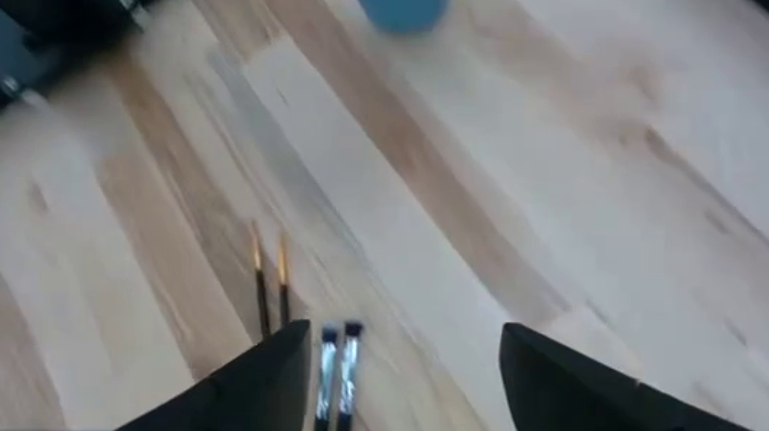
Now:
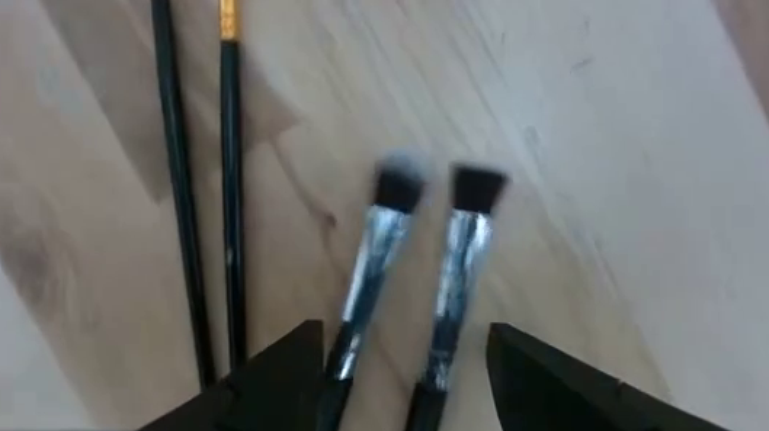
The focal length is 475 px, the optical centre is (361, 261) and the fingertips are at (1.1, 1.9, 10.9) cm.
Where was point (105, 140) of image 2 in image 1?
[236, 322]
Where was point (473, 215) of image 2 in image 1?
[351, 338]
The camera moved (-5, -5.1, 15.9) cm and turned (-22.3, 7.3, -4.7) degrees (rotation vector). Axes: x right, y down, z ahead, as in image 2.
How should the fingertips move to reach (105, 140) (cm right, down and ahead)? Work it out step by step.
Match in image 1: (236, 322)
Lens distortion: small
Without the rotation = (236, 322) rotated by (22.3, -7.3, 4.7) degrees = (166, 118)
Shift in x = 166 − 105 = 61 px
Pixels from centre = 166 − 361 = -195 px
Depth = (focal length × move right − pixels from centre × move ahead) / shift = (475 × (-5) − (-195) × 15.9) / 61 = (-2375 − (-3100.5)) / 61 = 725.5 / 61 = 11.9 cm
Right of the camera = (x − centre x) × depth / focal length = (105 − 361) × 11.9 / 475 = -6.4 cm
Down from the camera = (y − centre y) × depth / focal length = (140 − 261) × 11.9 / 475 = -3.0 cm
Offset = (right, down, depth) − fingertips = (-6.4, -3.0, 11.9) − (1.1, 1.9, 10.9) = (-7.5, -4.9, 1.0) cm
Between the fingers? no
